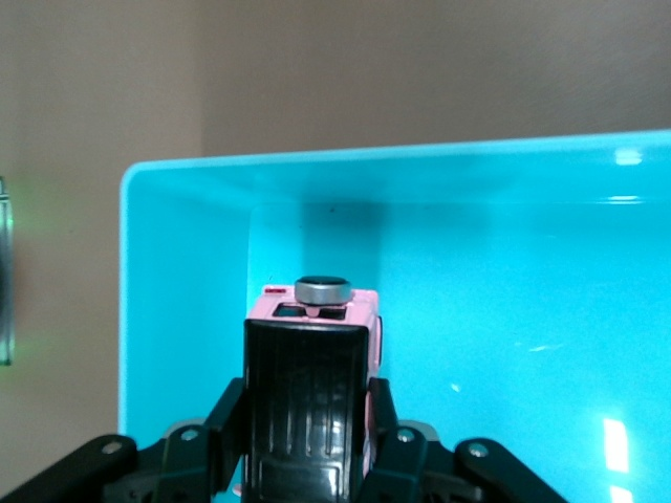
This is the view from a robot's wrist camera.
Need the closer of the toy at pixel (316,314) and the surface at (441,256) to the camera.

the toy at pixel (316,314)

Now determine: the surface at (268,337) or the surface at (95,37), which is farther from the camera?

the surface at (95,37)

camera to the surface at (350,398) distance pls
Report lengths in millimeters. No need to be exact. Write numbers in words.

one hundred thirty-seven millimetres

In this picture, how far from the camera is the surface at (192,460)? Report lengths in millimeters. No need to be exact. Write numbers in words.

one hundred four millimetres

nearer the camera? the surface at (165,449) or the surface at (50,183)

the surface at (165,449)

